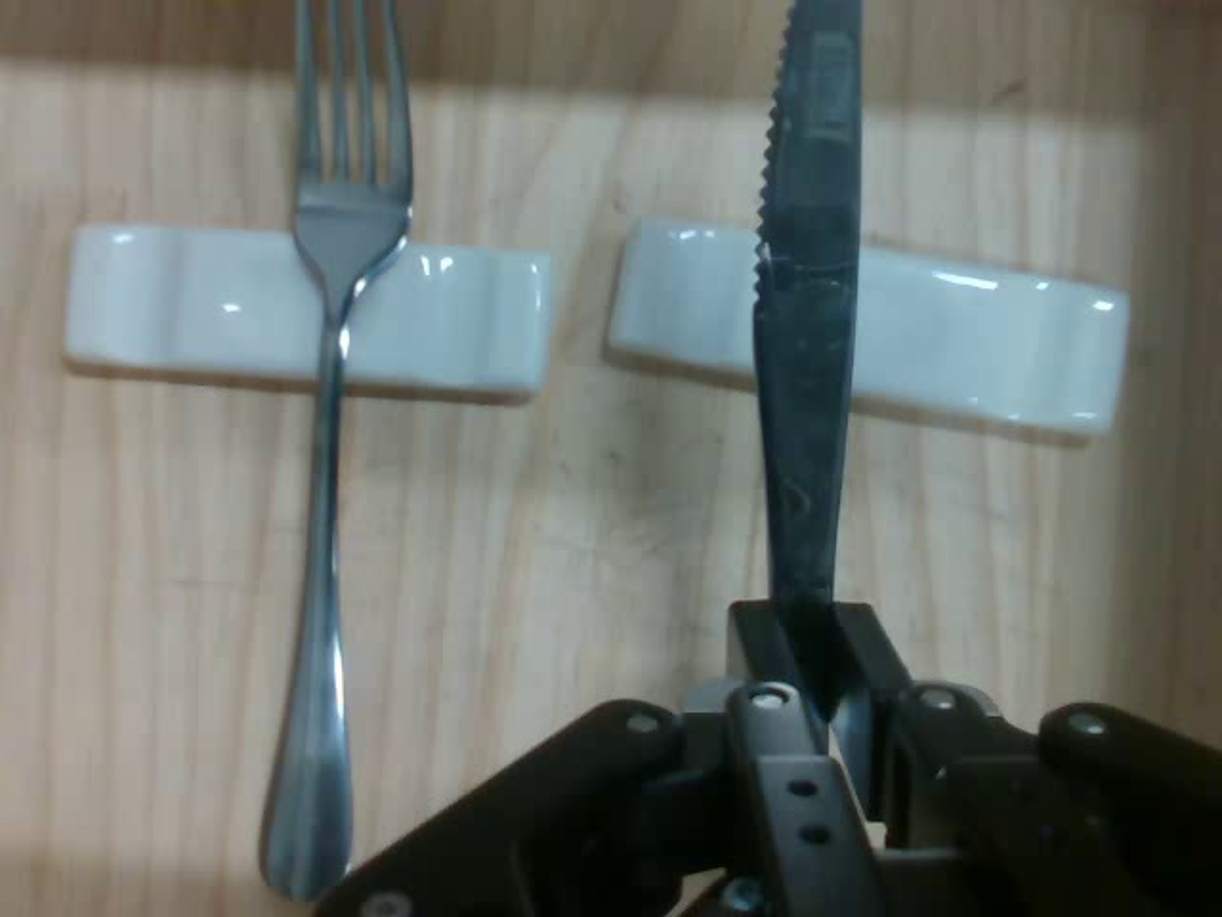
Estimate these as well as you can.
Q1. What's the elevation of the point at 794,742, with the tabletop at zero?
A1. 146 mm.

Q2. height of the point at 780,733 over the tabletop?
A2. 144 mm.

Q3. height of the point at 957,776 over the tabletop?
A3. 158 mm.

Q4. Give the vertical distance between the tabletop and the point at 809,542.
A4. 96 mm.

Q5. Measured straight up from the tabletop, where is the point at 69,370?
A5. 0 mm.

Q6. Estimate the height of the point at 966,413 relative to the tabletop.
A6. 0 mm.

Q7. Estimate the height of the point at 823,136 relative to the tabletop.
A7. 105 mm.

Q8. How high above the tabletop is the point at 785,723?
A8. 142 mm.

